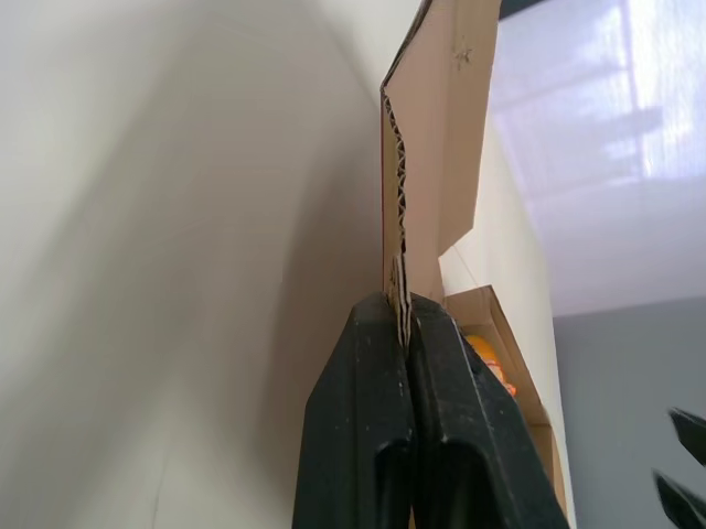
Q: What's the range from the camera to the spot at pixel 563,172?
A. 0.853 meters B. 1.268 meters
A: A.
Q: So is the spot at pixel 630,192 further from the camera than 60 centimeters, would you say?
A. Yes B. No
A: A.
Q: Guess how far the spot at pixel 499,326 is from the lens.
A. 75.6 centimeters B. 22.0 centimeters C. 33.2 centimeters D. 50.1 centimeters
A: C.
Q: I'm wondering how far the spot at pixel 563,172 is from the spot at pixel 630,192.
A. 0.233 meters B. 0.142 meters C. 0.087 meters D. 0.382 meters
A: B.
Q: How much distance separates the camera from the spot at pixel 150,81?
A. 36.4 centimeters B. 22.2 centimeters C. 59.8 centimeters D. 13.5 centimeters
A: D.
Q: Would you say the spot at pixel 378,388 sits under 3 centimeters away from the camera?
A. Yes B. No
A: B.
